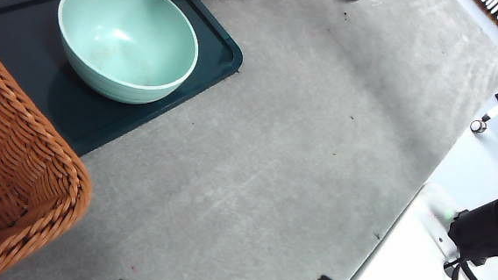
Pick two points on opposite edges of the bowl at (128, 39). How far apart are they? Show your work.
True size: about 12.0 cm
Opposite edges: (62, 43), (197, 43)
Size in pixels = 197 - 62 = 135 px
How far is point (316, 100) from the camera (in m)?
0.503
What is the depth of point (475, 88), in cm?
69.5
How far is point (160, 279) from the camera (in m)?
0.329
